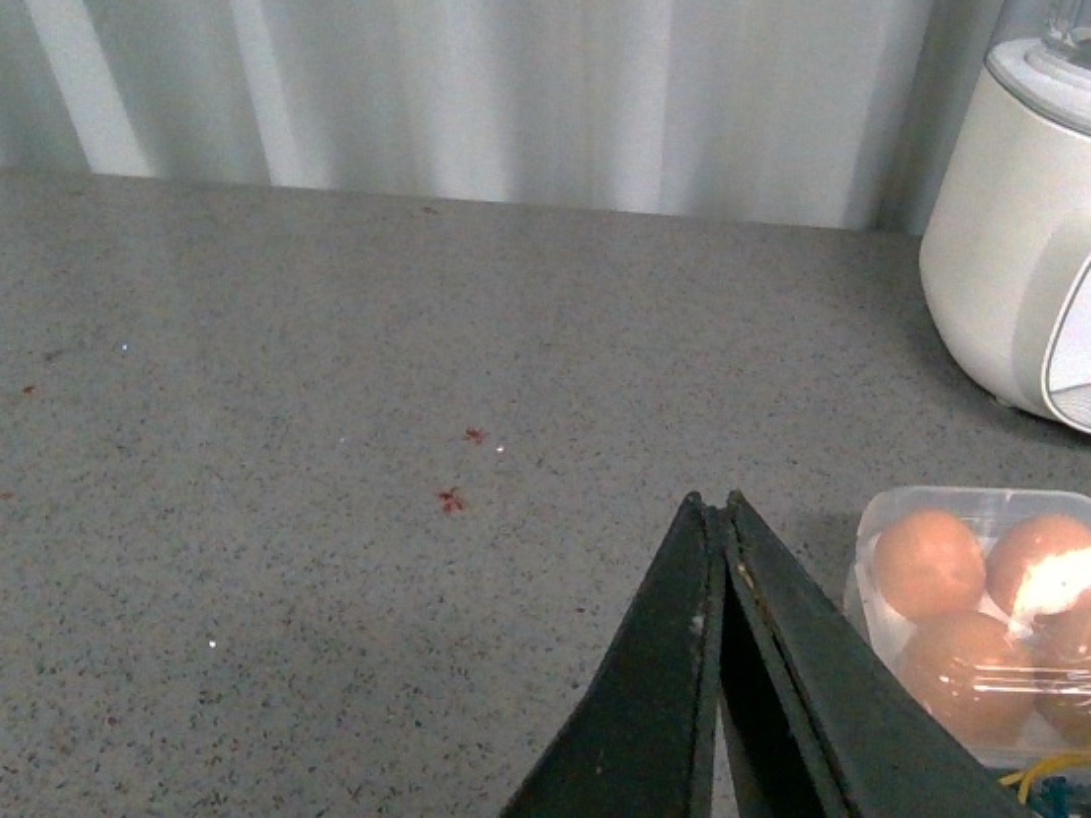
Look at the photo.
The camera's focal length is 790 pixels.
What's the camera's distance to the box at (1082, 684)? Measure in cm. 24.9
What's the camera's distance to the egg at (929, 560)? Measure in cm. 29.2
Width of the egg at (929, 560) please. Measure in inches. 1.6
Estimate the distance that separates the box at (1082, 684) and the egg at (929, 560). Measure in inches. 2.4
